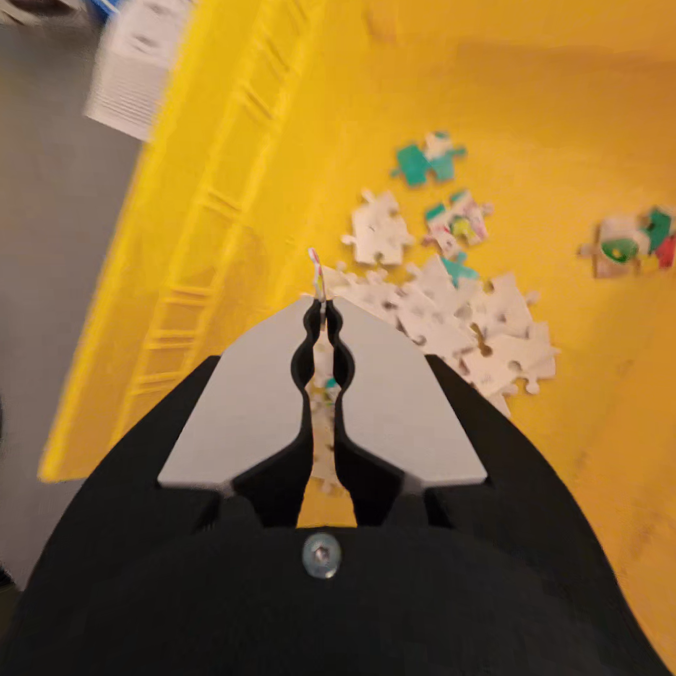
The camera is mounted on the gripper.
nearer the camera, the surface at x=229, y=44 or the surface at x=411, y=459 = surface at x=411, y=459
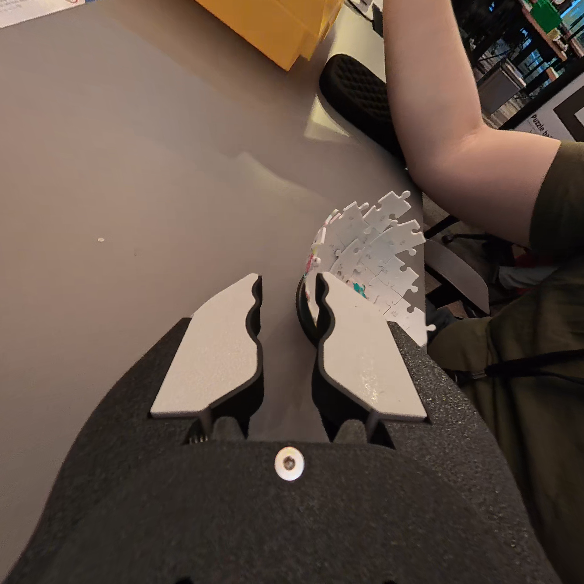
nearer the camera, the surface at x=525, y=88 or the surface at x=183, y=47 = surface at x=183, y=47
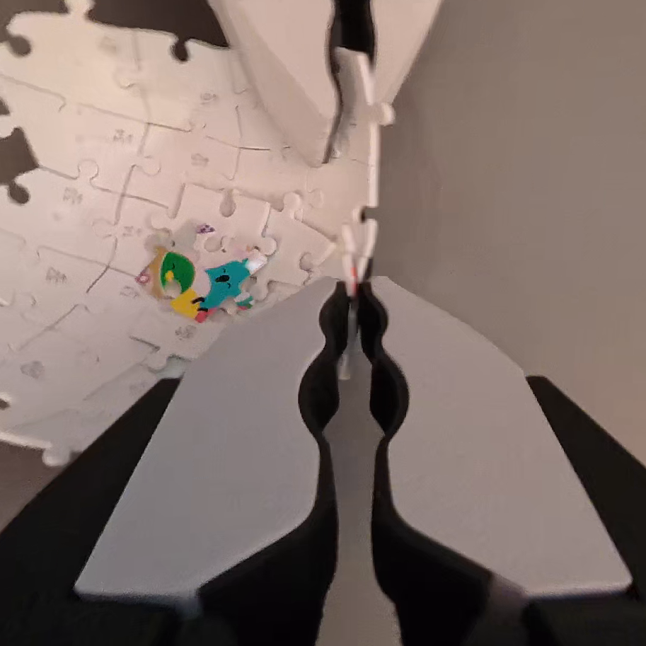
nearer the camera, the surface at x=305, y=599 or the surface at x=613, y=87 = surface at x=305, y=599
